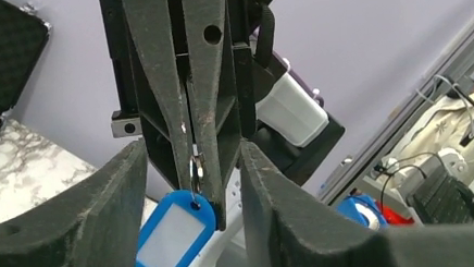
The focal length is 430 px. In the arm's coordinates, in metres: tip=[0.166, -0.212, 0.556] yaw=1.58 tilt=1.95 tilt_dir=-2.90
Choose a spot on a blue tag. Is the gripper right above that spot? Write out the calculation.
Blue tag: at (179, 228)
Spot straight below the gripper: (172, 182)
Offset right in the picture ~ 0.009 m
Offset up in the picture ~ -0.010 m
Picture right, in the arm's axes = (cos(yaw), sin(yaw)) = (cos(1.58), sin(1.58)) = (-0.009, 1.000)
Picture up, in the arm's axes = (-sin(yaw), cos(yaw)) = (-1.000, -0.009)
Move = offset right * picture right + offset up * picture up = 0.009 * (-0.009, 1.000) + (-0.010) * (-1.000, -0.009) = (0.010, 0.009) m
New position = tip + move = (0.166, -0.212) + (0.010, 0.009) = (0.176, -0.203) m
Distance to move = sqrt(0.010**2 + 0.009**2) = 0.013 m
Lined up (within 0.02 m)? 0.013 < 0.02, so yes
